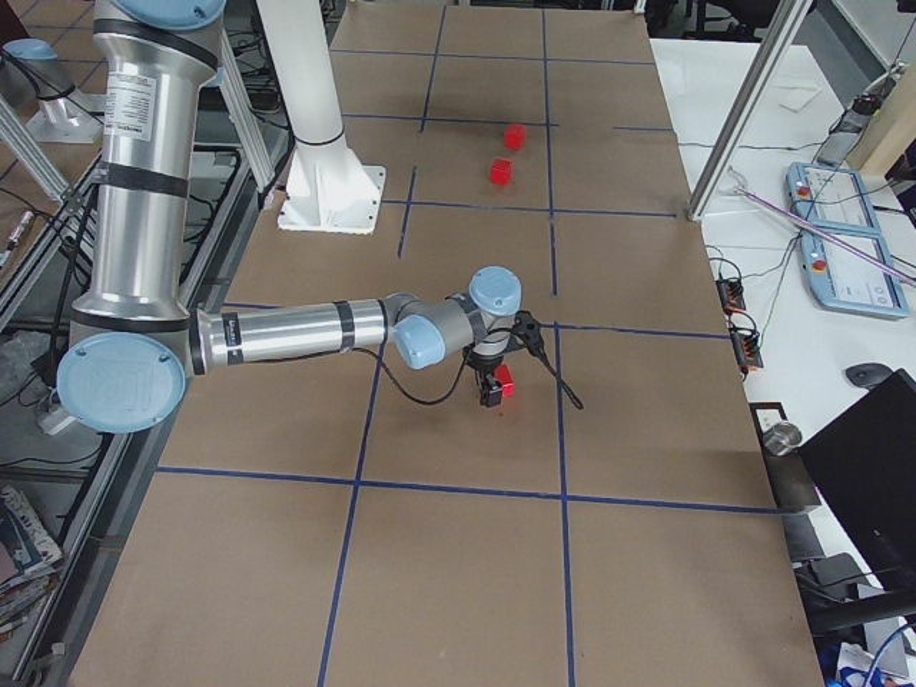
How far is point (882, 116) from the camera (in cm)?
161.9
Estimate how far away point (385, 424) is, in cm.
109.4
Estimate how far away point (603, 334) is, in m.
1.23
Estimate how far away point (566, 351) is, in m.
1.20
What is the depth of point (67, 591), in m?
1.64
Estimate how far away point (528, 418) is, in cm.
109.8
